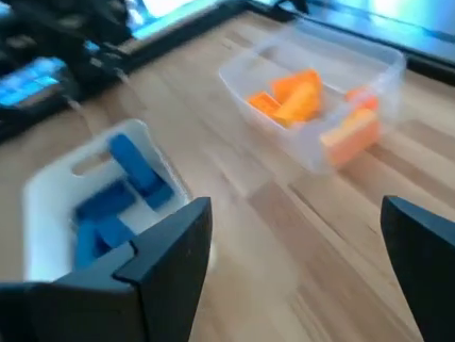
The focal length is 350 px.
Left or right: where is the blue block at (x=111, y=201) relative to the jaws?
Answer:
left
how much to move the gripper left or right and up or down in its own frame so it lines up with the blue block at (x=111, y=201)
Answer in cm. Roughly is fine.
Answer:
left by 19, down by 14
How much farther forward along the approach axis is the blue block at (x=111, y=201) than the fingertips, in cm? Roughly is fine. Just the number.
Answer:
26
